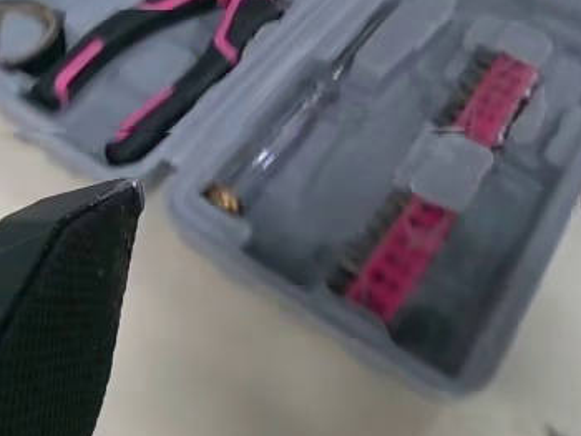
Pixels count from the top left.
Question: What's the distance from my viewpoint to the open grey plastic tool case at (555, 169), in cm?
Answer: 23.7 centimetres

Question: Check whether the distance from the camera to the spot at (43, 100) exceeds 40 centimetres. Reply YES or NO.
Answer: NO

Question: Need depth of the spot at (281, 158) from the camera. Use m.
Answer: 0.234 metres

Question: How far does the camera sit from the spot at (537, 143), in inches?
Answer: 9.5 inches

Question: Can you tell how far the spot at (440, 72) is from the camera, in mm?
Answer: 255 millimetres

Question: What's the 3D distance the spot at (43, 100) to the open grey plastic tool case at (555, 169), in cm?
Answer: 19.0 centimetres

